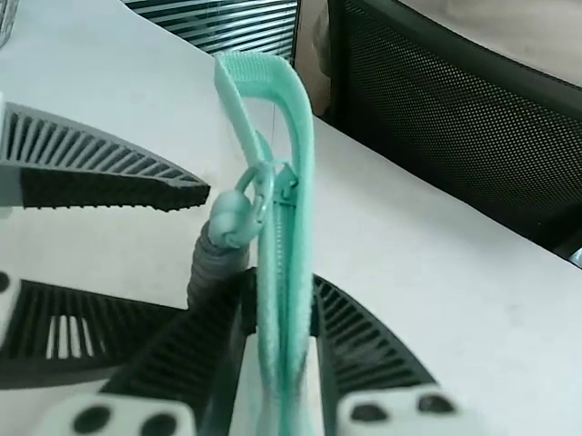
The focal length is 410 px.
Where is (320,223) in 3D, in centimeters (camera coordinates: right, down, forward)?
(2.0, 0.5, 39.0)

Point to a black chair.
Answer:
[455,119]

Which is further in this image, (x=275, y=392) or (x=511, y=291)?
(x=511, y=291)

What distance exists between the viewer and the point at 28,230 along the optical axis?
315 millimetres

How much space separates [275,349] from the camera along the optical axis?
0.112 meters

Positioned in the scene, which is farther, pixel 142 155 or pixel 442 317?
pixel 442 317

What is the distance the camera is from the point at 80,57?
479 mm

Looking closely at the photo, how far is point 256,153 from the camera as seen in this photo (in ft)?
0.407

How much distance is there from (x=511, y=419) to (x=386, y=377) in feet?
0.920

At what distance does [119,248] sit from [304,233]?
0.830ft

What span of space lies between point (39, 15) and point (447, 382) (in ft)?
2.042

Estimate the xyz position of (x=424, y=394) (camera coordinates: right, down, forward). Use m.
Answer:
(0.024, 0.034, 0.080)

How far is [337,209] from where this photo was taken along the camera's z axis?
1.342ft

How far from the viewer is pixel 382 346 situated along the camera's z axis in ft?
0.316

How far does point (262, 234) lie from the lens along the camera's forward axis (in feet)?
0.387

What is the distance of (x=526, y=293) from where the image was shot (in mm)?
390

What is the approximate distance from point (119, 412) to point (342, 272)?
29.4 cm
